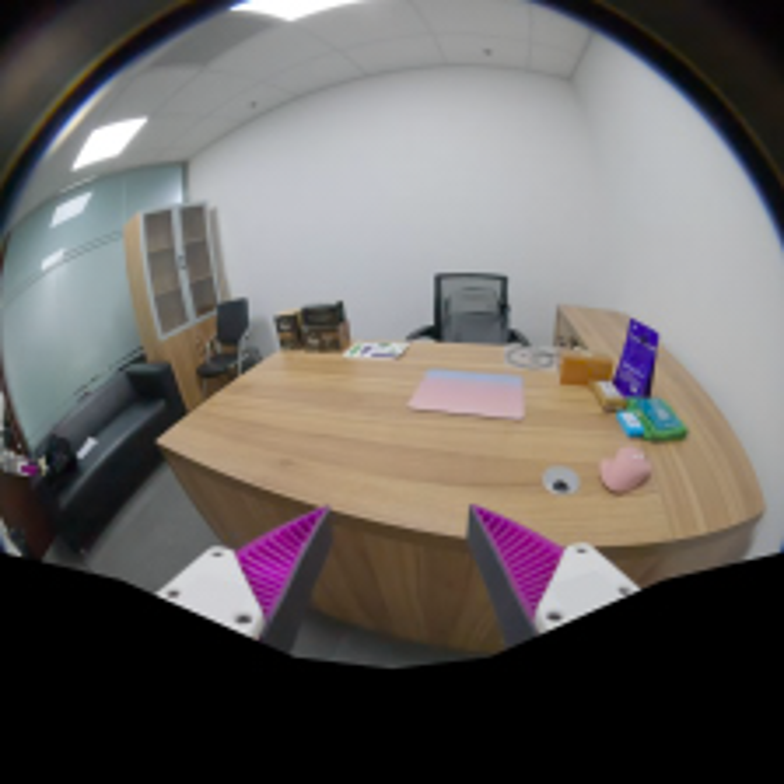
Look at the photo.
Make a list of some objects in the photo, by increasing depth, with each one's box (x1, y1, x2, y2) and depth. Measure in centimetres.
pink computer mouse: [598, 448, 651, 494]; 38.0 cm
purple package: [612, 318, 658, 396]; 58.4 cm
orange box: [560, 354, 612, 385]; 68.3 cm
pink desk mat: [410, 371, 525, 420]; 72.0 cm
white cable: [504, 343, 556, 371]; 89.9 cm
colorful paper sheet: [343, 343, 410, 360]; 103.0 cm
brown cardboard box: [304, 322, 350, 354]; 106.7 cm
brown cardboard box: [273, 312, 304, 350]; 109.3 cm
black chair: [406, 273, 528, 346]; 153.2 cm
wooden glass-door cabinet: [126, 203, 220, 410]; 181.5 cm
black chair: [196, 298, 248, 396]; 231.4 cm

